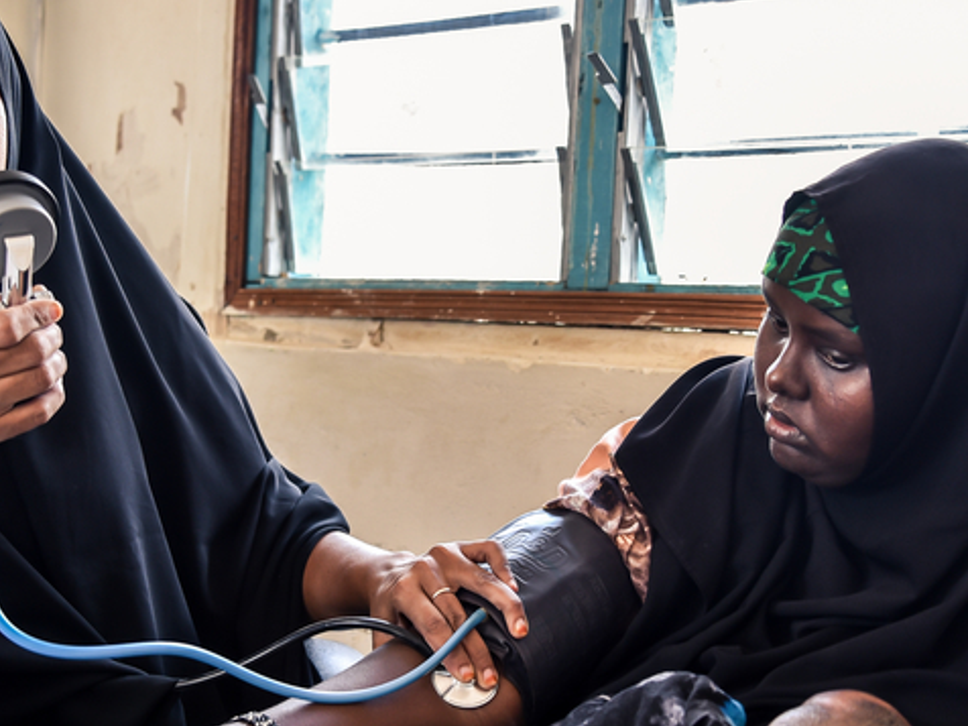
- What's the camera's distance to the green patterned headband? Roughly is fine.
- 1144 millimetres
